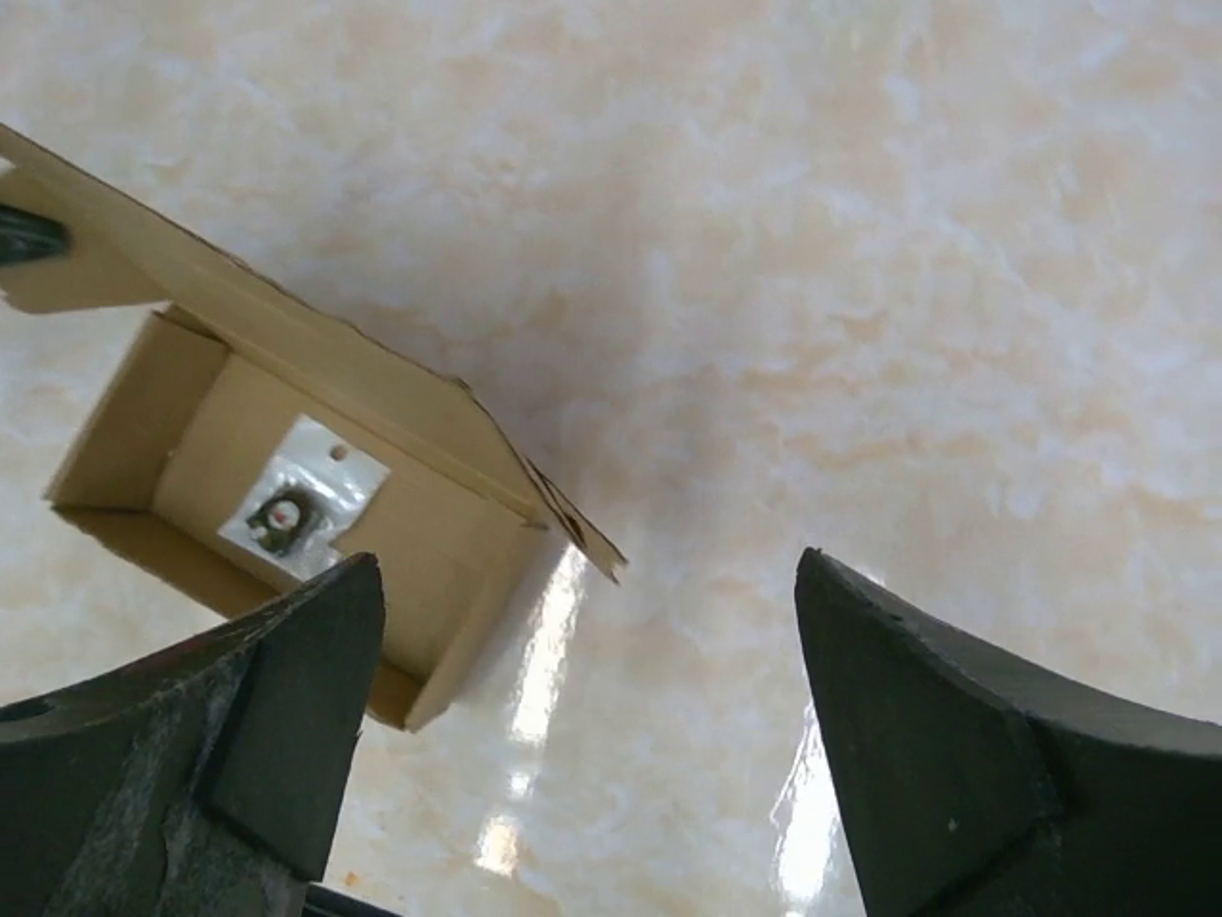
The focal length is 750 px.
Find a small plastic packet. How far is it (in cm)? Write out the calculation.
Pixel: (316, 486)
Opposite edges: (267, 561), (345, 441)
Size in pixels = √((345 - 267)² + (561 - 441)²) = 143 px
Physical size ≈ 6.7 cm
Distance = focal length · physical size / size in pixels = 750 · 6.7 / 143 = 35.1 cm
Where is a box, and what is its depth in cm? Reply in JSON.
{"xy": [222, 367], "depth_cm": 35.8}
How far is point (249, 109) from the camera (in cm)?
37.7
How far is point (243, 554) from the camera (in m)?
0.349
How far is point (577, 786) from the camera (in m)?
0.322
